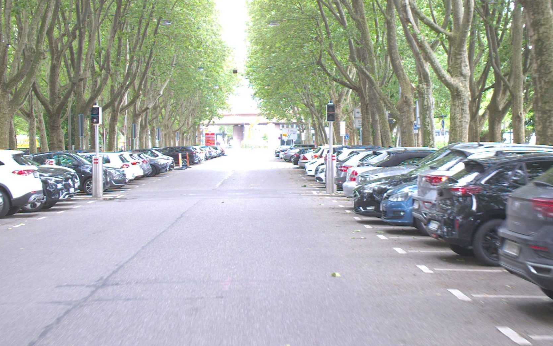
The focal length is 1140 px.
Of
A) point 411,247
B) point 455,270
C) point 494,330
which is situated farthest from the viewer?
point 411,247

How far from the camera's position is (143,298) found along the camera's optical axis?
11.6 metres

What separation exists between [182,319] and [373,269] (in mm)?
4634

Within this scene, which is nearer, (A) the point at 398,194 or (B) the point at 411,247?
(B) the point at 411,247

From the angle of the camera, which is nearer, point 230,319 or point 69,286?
point 230,319

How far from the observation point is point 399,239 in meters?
18.6

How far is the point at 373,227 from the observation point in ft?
68.8

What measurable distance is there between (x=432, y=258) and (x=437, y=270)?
1521mm

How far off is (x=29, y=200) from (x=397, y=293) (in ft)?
54.5

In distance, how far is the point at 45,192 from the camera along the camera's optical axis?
27119 mm

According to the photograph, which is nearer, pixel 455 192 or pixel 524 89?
pixel 455 192

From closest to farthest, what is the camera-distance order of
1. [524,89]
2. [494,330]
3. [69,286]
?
[494,330], [69,286], [524,89]

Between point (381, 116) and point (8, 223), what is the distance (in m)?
54.6

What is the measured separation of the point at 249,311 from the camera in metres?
10.4

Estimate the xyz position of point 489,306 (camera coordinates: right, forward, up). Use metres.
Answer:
(2.02, 10.84, -1.26)

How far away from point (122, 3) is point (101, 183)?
4043cm

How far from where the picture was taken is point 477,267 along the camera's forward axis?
47.4 feet

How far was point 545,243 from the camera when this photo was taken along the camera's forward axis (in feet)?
31.5

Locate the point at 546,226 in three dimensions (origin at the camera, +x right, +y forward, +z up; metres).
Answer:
(2.27, 9.62, -0.45)

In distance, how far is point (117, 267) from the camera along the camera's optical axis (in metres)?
14.5

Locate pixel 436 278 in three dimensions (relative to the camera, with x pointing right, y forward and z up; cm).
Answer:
(184, 1314, -121)

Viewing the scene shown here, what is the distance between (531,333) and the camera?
9375mm

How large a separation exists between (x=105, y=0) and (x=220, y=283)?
61.5 m
